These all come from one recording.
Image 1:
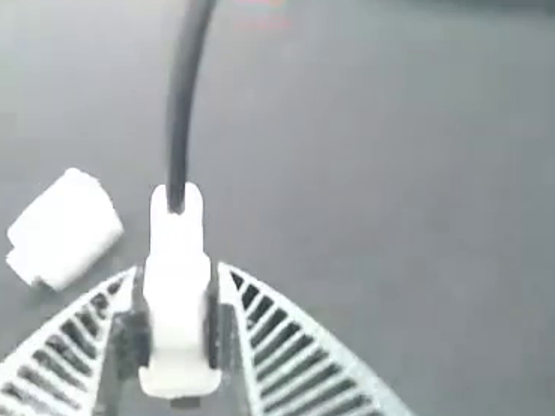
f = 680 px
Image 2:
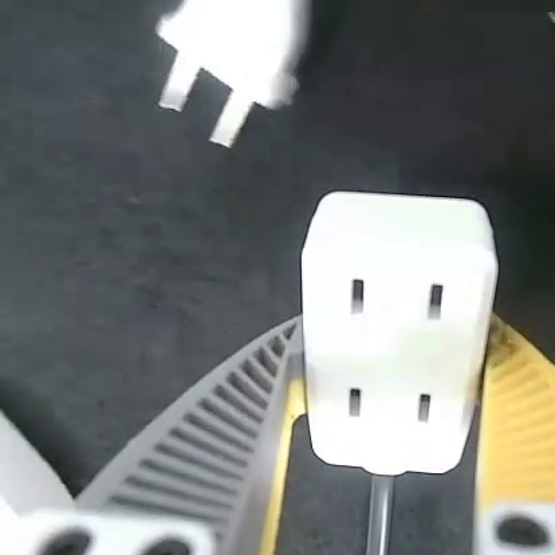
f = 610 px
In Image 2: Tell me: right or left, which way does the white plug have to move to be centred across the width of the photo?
left

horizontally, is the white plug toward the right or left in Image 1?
left

